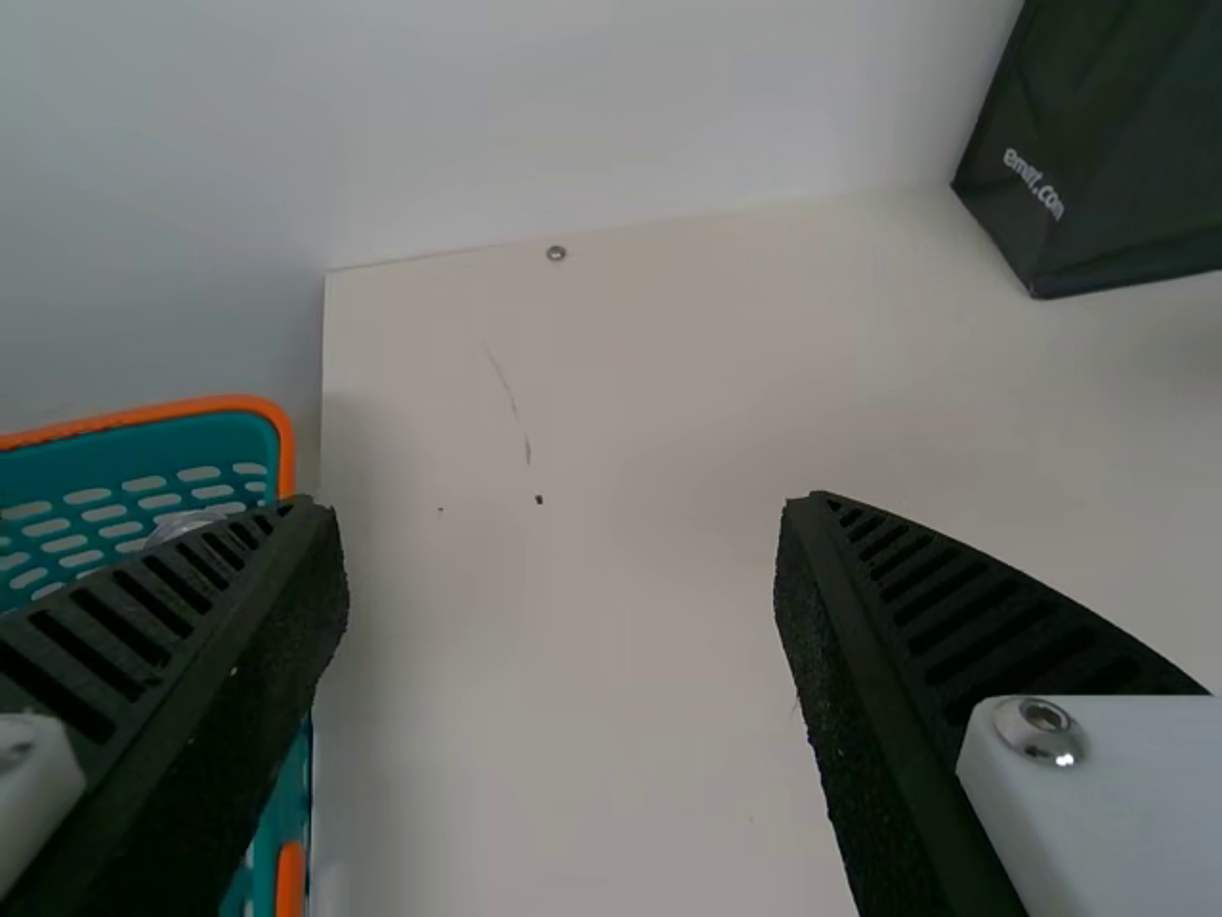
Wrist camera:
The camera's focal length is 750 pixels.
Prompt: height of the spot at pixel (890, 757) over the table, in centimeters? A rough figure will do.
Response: 30 cm

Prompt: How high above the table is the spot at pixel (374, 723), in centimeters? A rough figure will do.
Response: 0 cm

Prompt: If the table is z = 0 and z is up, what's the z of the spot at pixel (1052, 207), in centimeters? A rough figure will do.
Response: 5 cm

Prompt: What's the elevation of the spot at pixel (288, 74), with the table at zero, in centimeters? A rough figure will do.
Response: 14 cm

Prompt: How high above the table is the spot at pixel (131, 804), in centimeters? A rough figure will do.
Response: 30 cm

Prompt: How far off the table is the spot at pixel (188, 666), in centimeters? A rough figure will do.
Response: 30 cm

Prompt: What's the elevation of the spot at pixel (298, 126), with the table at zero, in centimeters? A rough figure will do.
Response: 11 cm

